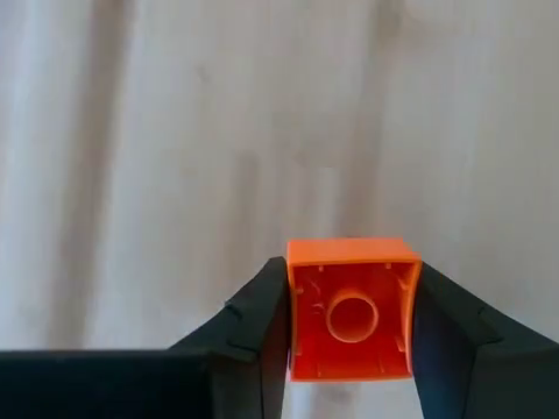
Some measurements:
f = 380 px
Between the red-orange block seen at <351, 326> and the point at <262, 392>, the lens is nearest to the point at <262, 392>.
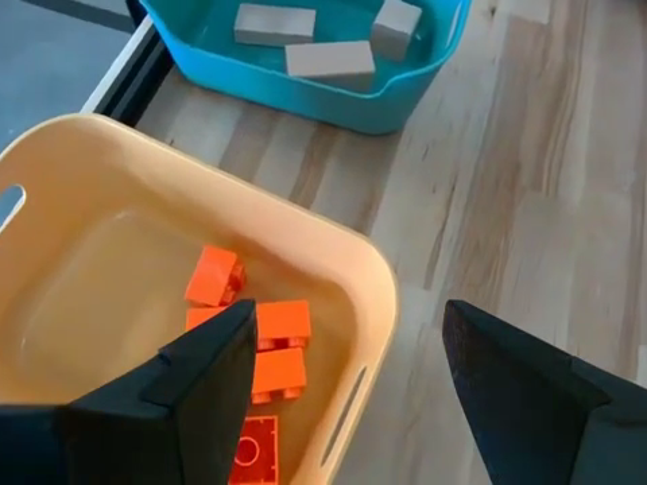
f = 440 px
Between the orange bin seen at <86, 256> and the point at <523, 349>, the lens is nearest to the point at <523, 349>.
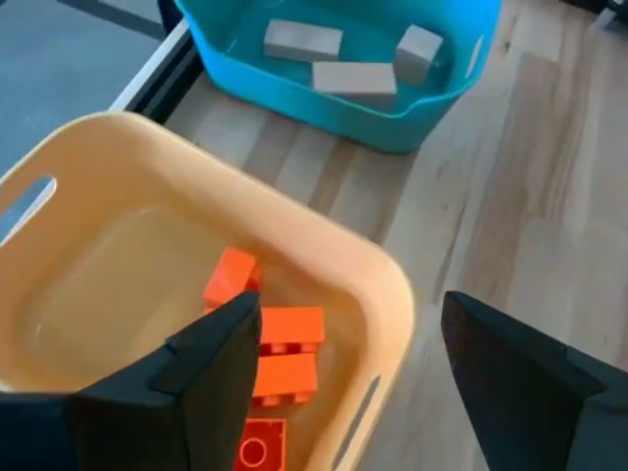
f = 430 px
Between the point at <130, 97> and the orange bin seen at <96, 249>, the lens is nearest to the orange bin seen at <96, 249>.
